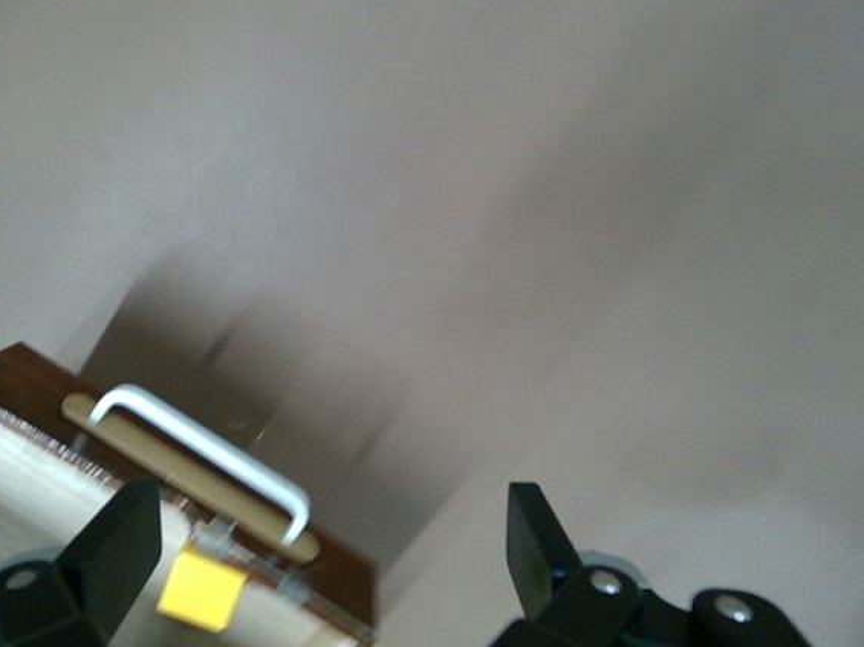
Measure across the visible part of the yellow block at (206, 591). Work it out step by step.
True size ~ 4.9 cm
Opposite edges: (170, 577), (235, 603)
Apparent size = sqrt((235 - 170)**2 + (603 - 577)**2) = 70 px
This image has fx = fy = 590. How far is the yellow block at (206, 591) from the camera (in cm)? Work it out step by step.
Distance from the camera = focal length * true size / apparent size = 590 * 4.9 / 70 = 41.3 cm
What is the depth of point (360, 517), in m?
0.588
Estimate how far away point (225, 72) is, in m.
0.494
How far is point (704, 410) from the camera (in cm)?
54.8
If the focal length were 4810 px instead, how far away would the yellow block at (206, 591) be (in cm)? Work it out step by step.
Distance from the camera = focal length * true size / apparent size = 4810 * 4.9 / 70 = 336.7 cm
